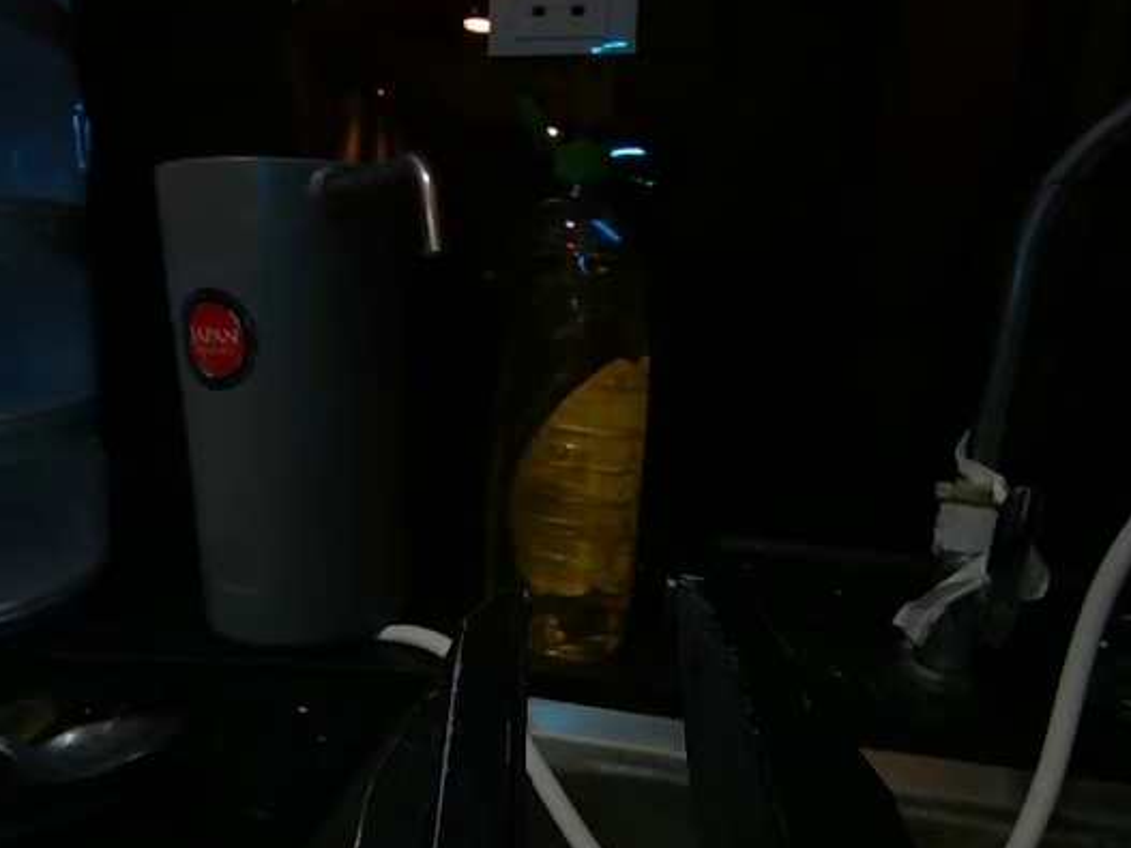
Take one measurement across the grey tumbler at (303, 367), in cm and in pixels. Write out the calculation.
True size: about 22.7 cm
Opposite edges: (295, 161), (315, 642)
Size in pixels = sqrt((315 - 295)^2 + (642 - 161)^2) = 481 px
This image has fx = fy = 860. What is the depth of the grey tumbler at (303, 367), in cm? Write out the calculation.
Depth = focal length * true size / size in pixels = 860 * 22.7 / 481 = 40.6 cm
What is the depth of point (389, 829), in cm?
6.9
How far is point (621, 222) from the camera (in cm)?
41.6
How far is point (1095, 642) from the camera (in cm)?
36.4
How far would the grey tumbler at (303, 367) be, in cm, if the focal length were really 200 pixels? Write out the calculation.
Depth = focal length * true size / size in pixels = 200 * 22.7 / 481 = 9.4 cm
